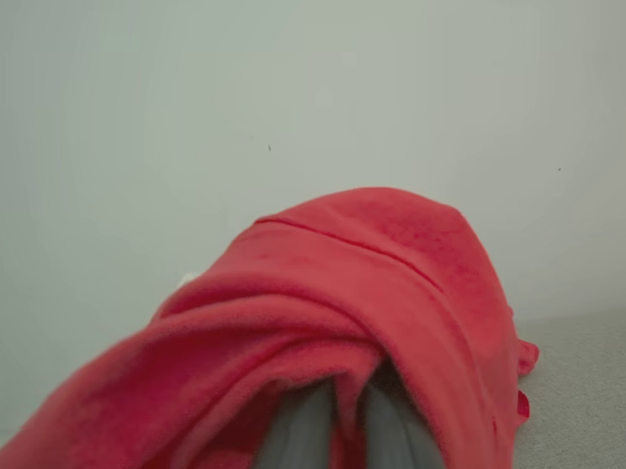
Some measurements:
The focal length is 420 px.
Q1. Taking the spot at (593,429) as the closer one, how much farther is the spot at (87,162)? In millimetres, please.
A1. Around 377 millimetres deeper.

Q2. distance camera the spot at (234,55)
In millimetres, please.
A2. Maybe 678 millimetres.

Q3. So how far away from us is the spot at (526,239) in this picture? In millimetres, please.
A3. Maybe 785 millimetres.

